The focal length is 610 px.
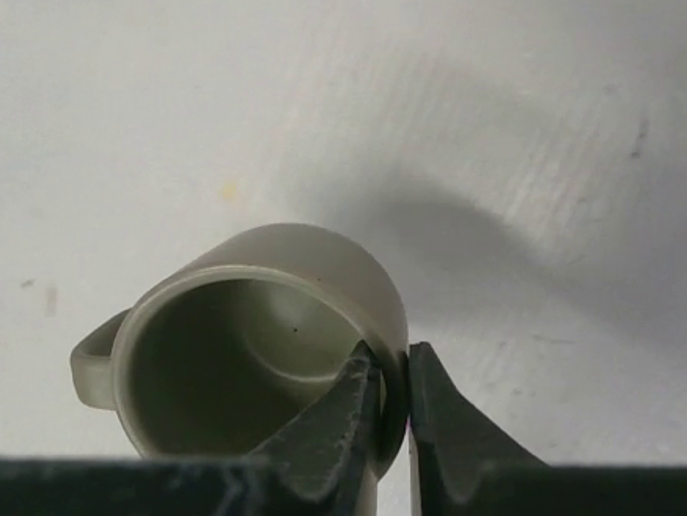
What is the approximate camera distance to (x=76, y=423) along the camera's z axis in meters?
0.309

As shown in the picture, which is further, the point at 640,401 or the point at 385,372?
the point at 640,401

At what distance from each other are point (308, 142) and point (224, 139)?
0.123 feet

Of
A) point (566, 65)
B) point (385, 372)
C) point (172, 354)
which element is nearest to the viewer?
point (385, 372)

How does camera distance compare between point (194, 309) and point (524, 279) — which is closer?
point (194, 309)

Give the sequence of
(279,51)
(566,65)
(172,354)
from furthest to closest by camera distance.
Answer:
1. (279,51)
2. (566,65)
3. (172,354)

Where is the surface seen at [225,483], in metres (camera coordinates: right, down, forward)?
(-0.007, 0.013, 0.034)

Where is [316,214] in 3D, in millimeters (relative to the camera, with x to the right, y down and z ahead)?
(-9, -16, 226)

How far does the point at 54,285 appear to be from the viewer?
0.300 metres

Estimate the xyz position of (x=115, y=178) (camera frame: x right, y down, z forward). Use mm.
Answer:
(-96, -33, 270)

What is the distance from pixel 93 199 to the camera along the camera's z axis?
27.9cm

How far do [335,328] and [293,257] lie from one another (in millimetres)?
46

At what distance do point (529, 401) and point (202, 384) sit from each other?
0.106 meters

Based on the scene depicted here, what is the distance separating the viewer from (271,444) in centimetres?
8.6

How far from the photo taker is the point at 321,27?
21.5cm

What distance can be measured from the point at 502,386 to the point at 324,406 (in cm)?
11.7

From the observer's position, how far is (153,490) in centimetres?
3.5

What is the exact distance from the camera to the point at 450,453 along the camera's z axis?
0.261ft

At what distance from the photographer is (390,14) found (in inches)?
7.97

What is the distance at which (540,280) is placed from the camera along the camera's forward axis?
0.626ft

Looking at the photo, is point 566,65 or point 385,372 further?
point 566,65

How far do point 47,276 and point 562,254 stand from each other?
0.236m

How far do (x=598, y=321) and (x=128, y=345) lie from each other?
5.30 inches
